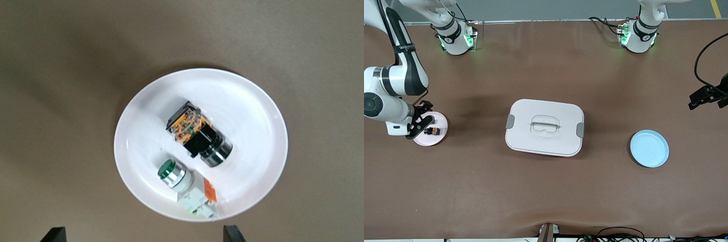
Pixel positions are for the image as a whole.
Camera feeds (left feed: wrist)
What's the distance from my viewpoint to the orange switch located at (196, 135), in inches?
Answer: Looks like 10.2 inches.
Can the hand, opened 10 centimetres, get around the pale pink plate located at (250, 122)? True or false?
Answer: false
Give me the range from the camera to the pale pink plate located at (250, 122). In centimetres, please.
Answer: Its depth is about 27.8 centimetres.
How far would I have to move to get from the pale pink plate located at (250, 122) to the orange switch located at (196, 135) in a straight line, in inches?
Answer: Roughly 2.5 inches in a straight line.
